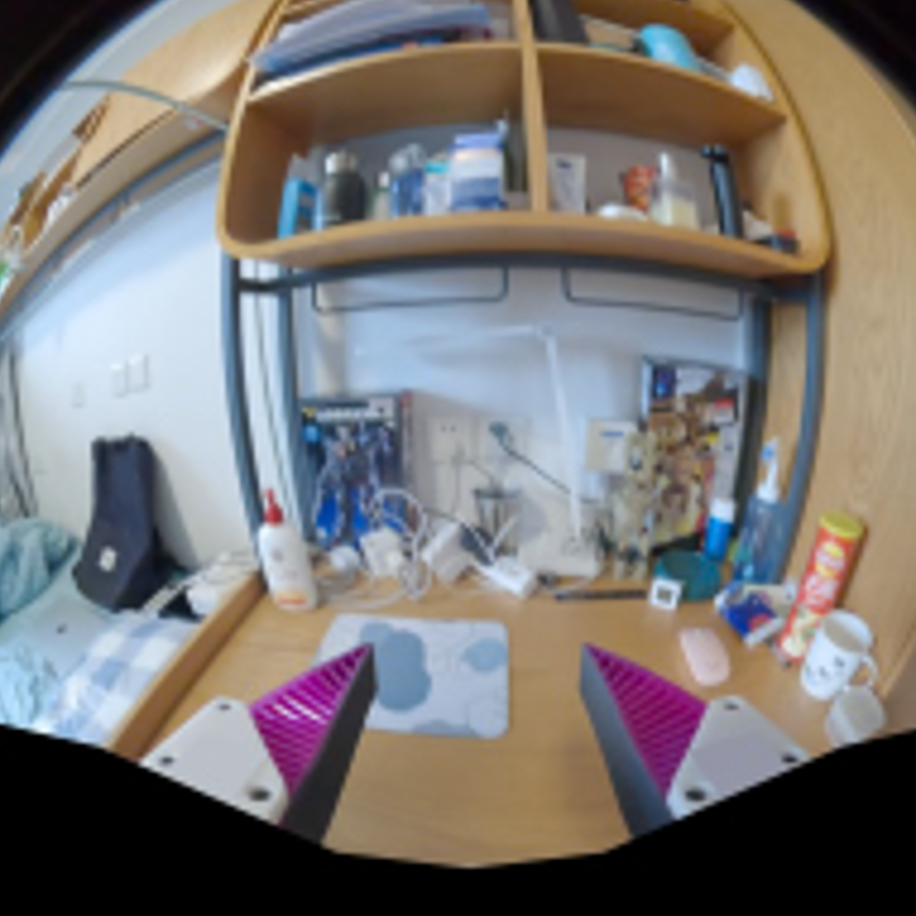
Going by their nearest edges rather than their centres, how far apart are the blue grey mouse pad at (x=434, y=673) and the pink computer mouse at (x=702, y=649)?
24 centimetres
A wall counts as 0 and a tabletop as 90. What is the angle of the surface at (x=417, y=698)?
89°
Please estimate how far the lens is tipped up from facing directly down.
73°
